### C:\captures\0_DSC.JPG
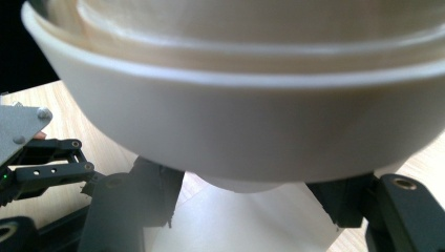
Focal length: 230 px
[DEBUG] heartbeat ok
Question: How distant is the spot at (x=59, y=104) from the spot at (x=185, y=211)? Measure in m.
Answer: 0.268 m

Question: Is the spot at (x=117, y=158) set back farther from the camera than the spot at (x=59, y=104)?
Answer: No

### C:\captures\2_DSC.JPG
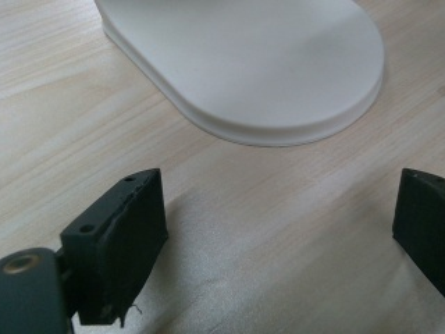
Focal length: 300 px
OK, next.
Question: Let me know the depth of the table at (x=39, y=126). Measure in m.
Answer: 0.138 m

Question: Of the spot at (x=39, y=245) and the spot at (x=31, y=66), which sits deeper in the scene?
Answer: The spot at (x=31, y=66)

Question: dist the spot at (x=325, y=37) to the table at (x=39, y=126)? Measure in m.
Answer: 0.136 m

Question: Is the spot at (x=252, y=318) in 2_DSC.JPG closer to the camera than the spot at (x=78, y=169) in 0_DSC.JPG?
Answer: Yes

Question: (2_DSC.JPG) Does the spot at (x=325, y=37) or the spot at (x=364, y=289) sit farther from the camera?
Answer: The spot at (x=325, y=37)

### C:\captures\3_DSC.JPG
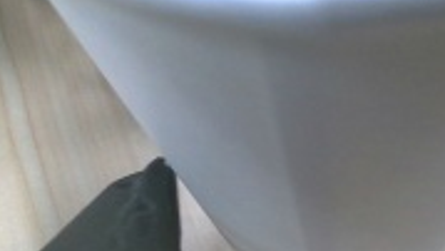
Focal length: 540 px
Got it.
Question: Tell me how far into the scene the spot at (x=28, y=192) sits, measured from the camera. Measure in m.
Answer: 0.140 m

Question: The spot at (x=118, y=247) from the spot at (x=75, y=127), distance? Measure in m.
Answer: 0.084 m

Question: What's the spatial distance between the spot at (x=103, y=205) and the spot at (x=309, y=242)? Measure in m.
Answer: 0.030 m

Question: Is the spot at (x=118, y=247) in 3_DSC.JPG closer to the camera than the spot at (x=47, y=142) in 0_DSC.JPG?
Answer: Yes

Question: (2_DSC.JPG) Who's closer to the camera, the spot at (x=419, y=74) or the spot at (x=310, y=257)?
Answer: The spot at (x=310, y=257)

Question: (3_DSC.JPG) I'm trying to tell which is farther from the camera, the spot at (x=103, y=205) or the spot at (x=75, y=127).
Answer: The spot at (x=75, y=127)

